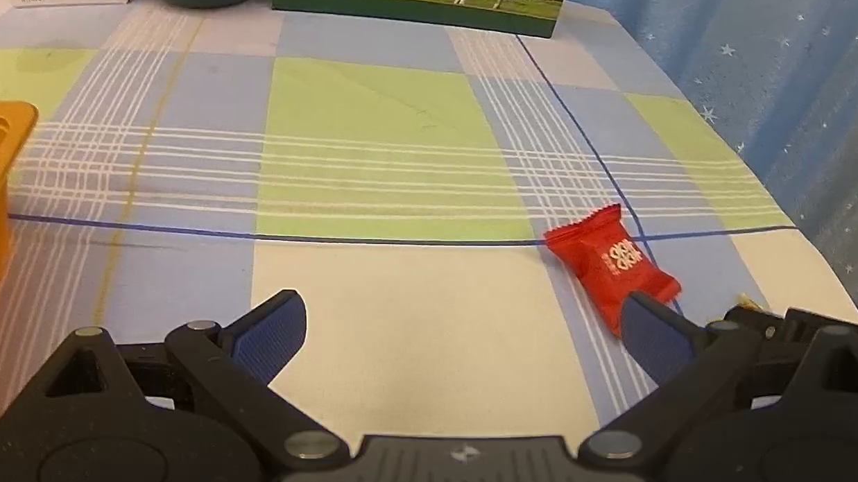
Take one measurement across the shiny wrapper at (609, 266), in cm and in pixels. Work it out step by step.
Actual size: about 3.5 cm
Edge pixels: (582, 286), (637, 246)
Size in the image = sqrt((637 - 582)^2 + (286 - 246)^2) = 68 px
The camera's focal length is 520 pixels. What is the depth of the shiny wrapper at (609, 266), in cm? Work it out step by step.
Distance from the camera = focal length * actual size / size in the image = 520 * 3.5 / 68 = 26.8 cm
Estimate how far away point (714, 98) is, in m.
0.745
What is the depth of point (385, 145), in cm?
31.4
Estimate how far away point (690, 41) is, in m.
0.700
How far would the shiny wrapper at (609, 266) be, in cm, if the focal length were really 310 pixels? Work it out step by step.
Distance from the camera = focal length * actual size / size in the image = 310 * 3.5 / 68 = 16.0 cm
